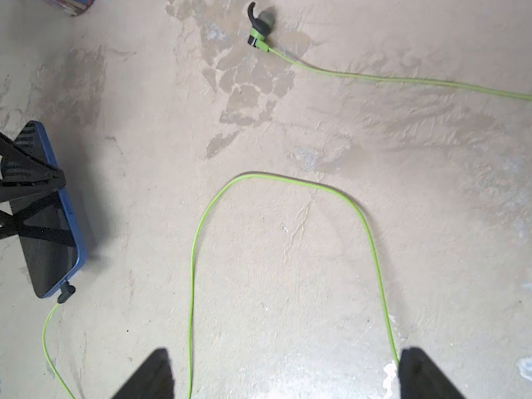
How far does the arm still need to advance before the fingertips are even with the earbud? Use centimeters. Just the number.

22.0

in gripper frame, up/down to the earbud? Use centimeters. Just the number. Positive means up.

6.5

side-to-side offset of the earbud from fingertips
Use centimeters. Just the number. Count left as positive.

2.0

